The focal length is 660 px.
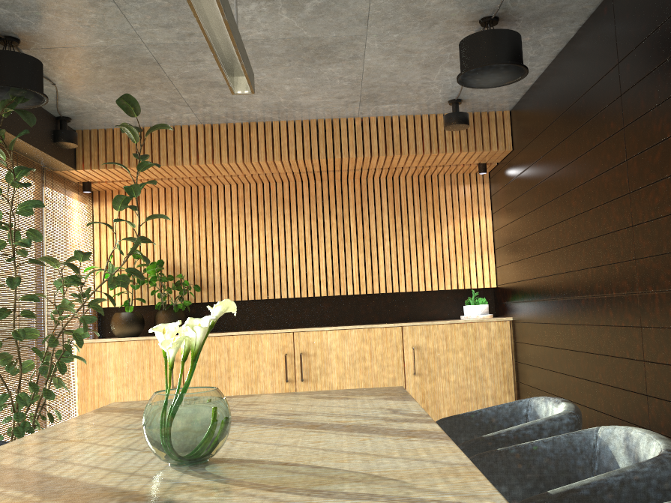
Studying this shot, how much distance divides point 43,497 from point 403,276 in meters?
6.44

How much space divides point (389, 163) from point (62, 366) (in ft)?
12.9

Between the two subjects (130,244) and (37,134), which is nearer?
(37,134)

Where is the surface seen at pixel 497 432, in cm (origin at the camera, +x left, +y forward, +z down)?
(-69, 282, 78)

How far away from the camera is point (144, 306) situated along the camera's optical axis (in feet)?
27.2

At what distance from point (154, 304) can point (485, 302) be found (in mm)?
3988

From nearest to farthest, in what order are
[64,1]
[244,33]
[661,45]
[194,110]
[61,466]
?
[61,466] → [661,45] → [64,1] → [244,33] → [194,110]

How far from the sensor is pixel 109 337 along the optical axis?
8.24 m

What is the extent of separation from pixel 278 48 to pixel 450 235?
12.2ft

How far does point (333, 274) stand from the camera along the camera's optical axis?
8.31 meters

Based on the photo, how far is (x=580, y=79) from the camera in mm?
5100

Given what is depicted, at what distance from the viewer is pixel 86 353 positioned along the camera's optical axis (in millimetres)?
7425

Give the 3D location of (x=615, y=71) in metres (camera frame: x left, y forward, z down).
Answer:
(-1.90, 4.48, -1.22)

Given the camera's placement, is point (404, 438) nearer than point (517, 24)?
Yes

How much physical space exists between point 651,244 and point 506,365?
11.8 feet

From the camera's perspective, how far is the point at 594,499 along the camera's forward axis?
1.90 metres

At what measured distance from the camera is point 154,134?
7119mm

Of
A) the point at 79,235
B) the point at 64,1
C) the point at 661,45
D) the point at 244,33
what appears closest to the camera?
the point at 661,45

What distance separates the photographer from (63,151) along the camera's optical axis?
680cm

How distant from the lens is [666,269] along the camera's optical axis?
3.89 metres

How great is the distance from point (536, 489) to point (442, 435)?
42 centimetres

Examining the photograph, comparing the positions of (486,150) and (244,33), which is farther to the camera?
(486,150)

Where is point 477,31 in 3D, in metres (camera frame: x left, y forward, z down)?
(-1.08, 5.07, -1.68)
